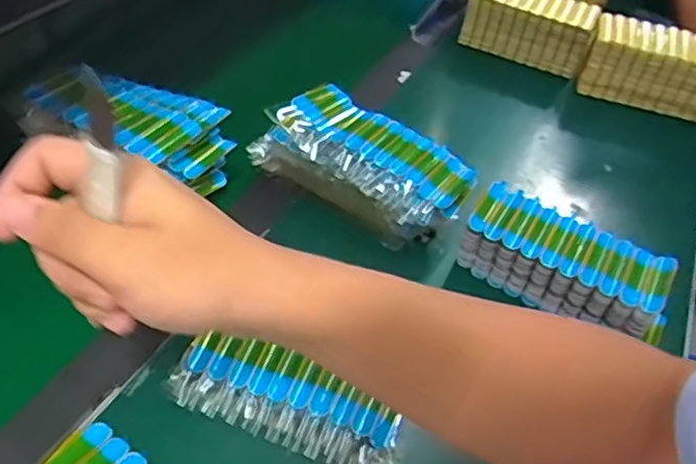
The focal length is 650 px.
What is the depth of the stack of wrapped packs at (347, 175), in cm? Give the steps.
Endpoints: (273, 108), (457, 219)
Actual span ≈ 19.1 cm
Span in pixels = sqrt((457 - 273)^2 + (219 - 108)^2) = 215 px
Distance from the camera = focal length * actual span / span in pixels = 650 * 19.1 / 215 = 57.7 cm
